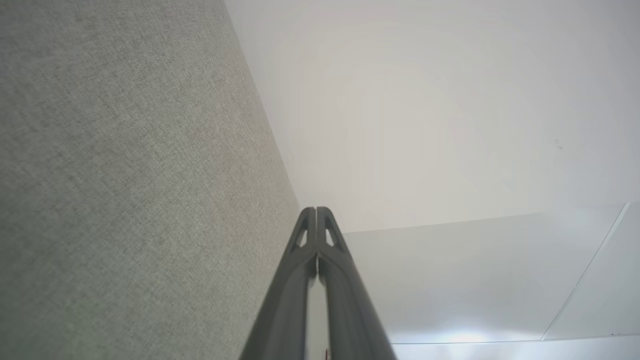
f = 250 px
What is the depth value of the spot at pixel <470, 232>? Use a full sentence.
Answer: The range from the camera to the spot at pixel <470, 232> is 0.696 m.
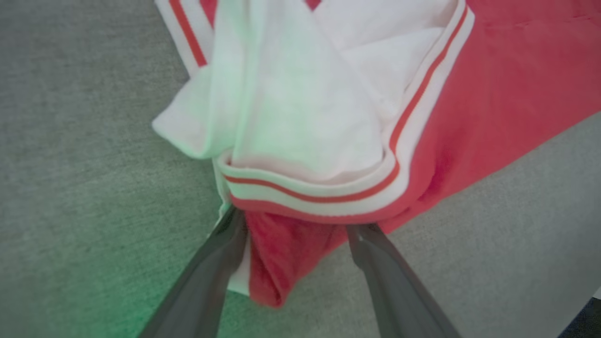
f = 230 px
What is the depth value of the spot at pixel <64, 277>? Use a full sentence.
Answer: The range from the camera to the spot at pixel <64, 277> is 0.067 m.
